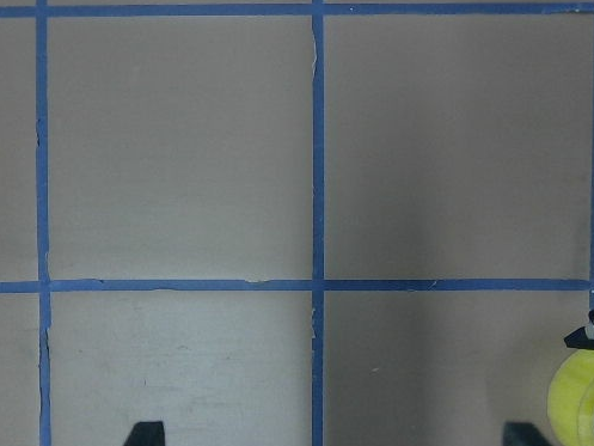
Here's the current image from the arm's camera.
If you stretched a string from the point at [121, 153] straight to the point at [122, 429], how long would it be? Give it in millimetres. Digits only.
238
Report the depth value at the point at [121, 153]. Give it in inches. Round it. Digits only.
19
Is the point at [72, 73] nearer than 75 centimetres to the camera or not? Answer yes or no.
yes
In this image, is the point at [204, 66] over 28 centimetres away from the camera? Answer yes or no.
yes
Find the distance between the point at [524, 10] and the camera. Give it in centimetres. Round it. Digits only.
47
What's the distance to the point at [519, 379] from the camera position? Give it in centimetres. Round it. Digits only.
48
